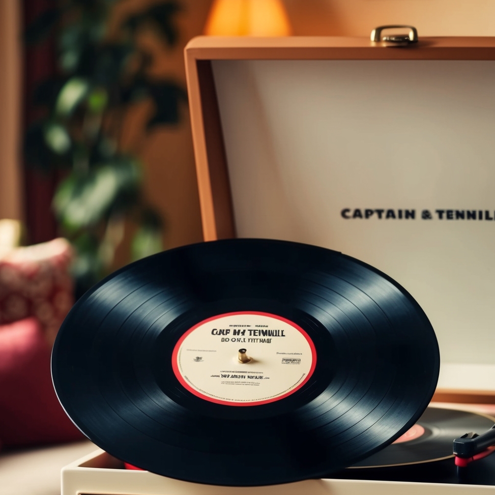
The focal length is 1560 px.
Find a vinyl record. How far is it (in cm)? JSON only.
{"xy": [245, 361], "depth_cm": 119.9}
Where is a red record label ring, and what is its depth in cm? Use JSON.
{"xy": [244, 359], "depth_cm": 119.9}
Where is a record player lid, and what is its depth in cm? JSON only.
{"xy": [436, 184], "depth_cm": 143.2}
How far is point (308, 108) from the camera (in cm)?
142.6
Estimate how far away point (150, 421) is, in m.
1.16
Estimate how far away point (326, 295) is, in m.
1.23
